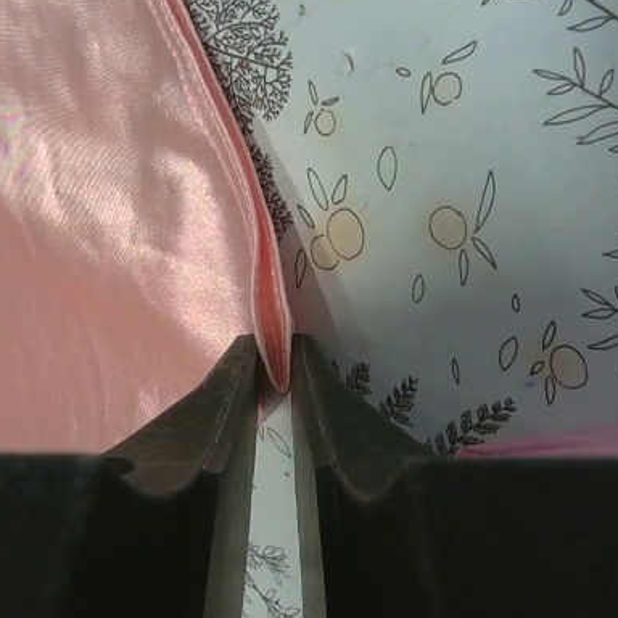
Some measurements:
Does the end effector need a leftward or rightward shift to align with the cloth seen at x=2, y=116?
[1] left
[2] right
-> 1
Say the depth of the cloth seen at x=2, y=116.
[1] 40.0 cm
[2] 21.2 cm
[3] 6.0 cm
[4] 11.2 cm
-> 2
